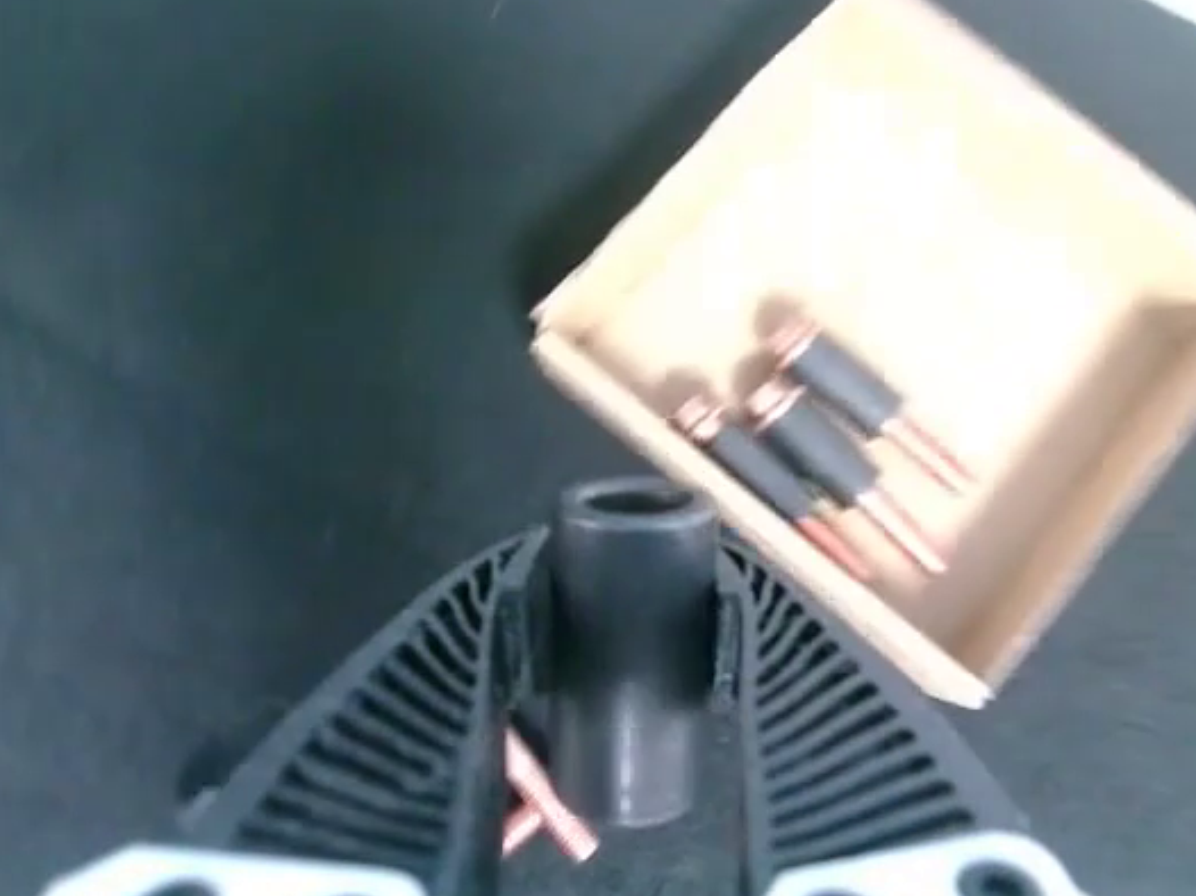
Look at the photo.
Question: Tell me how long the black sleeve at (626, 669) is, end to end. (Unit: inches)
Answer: Around 1.7 inches long.

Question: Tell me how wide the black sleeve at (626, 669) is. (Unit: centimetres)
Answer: Looks like 1.9 centimetres.

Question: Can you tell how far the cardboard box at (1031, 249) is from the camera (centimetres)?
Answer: Estimated at 34.1 centimetres.

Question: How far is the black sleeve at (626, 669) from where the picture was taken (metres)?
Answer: I'd say 0.119 metres.

